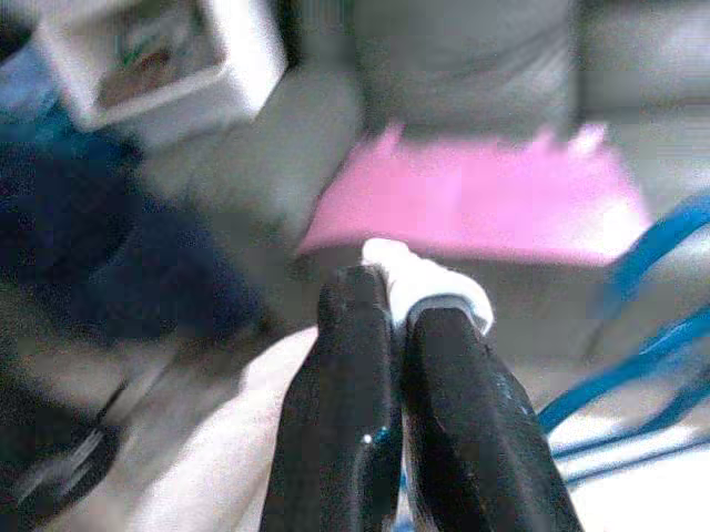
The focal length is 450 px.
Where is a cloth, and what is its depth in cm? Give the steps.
Pixel: (445, 196)
Edge pixels: (332, 184), (640, 197)
Size in the image = sqrt((640 - 332)^2 + (197 - 184)^2) = 308 px
True size ≈ 55.5 cm
Depth = focal length * true size / size in the image = 450 * 55.5 / 308 = 81.1 cm
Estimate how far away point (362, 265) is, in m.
0.095
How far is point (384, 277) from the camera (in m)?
0.090
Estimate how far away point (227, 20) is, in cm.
86.6
